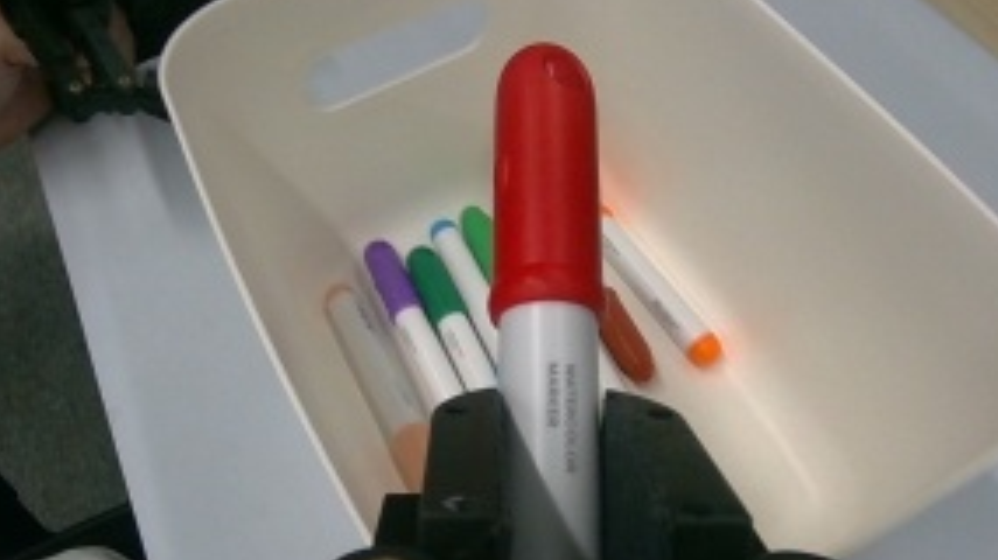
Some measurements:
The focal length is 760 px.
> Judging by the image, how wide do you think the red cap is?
Close to 15mm.
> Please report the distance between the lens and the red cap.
Around 105mm.
